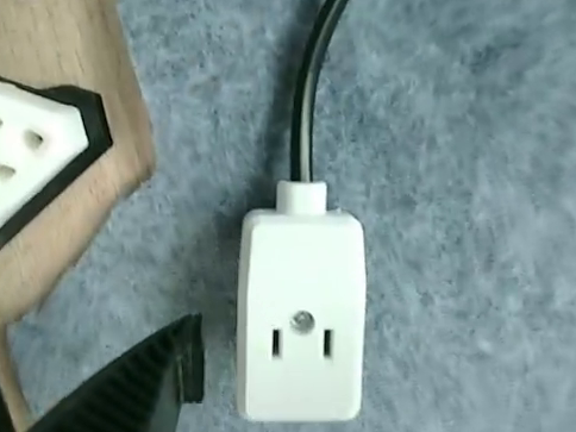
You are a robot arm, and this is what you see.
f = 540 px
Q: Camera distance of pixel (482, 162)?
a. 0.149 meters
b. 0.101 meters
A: a. 0.149 meters
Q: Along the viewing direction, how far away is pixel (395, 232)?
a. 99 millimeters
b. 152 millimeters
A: b. 152 millimeters
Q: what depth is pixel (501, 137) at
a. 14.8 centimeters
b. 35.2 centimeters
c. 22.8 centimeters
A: a. 14.8 centimeters
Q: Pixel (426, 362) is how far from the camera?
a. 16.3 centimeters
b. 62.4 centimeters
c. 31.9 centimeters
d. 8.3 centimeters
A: a. 16.3 centimeters
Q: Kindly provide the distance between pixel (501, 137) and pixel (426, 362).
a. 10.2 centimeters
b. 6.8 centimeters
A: b. 6.8 centimeters
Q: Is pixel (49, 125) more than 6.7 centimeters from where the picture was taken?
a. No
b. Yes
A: b. Yes
